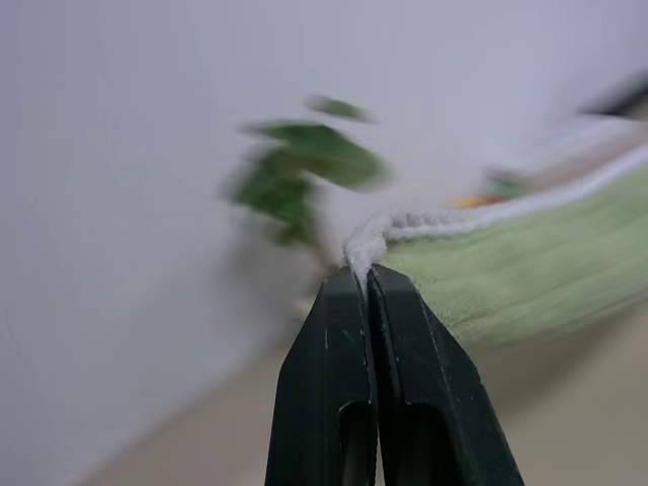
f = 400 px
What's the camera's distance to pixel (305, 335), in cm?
Approximately 7.2 centimeters.

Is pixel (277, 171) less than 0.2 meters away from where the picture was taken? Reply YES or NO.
NO

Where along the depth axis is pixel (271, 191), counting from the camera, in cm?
The depth is 38.0 centimeters.

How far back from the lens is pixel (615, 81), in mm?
The depth is 842 millimeters.

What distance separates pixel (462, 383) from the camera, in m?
0.062 meters, roughly.

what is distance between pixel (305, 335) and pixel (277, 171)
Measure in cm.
Somewhere around 33.0 centimeters.

